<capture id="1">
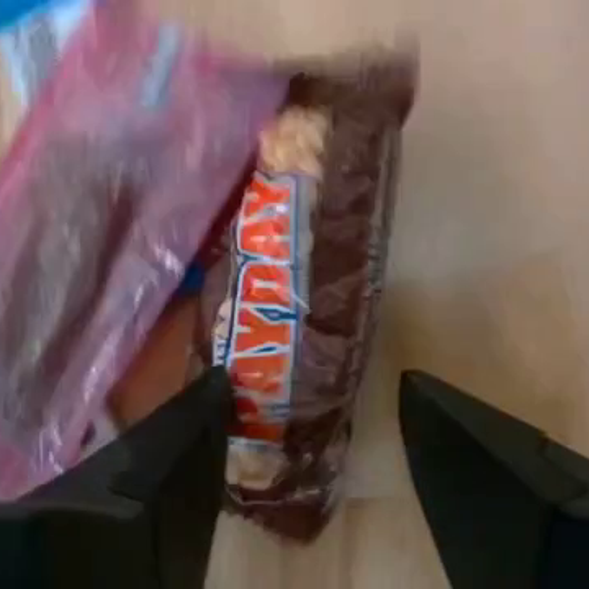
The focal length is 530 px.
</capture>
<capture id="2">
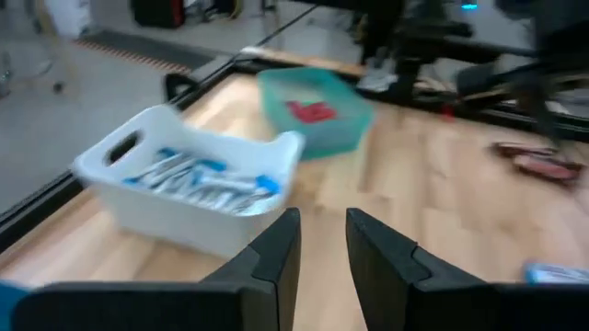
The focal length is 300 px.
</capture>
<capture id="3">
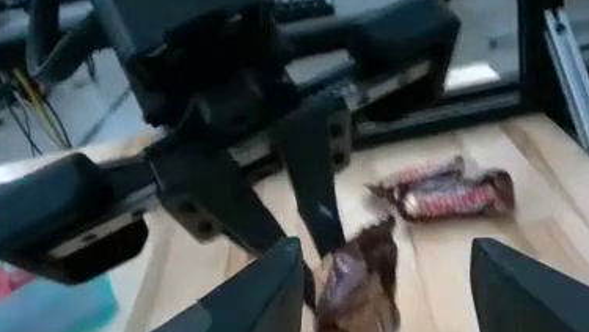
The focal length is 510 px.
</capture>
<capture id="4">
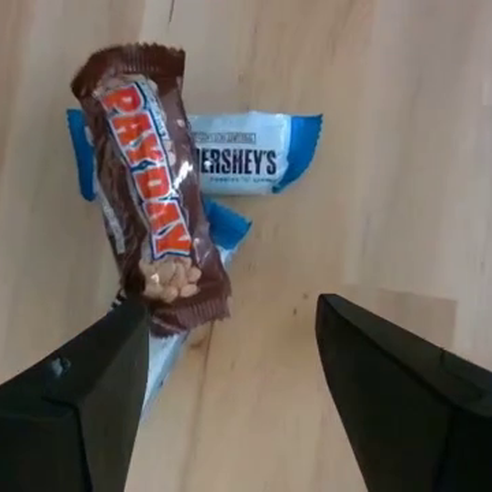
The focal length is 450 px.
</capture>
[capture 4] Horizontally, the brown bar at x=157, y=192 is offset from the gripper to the left.
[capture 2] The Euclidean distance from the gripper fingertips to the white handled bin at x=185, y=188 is 269 millimetres.
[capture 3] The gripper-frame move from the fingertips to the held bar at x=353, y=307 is 7 millimetres to the left, 35 millimetres down and 32 millimetres forward.
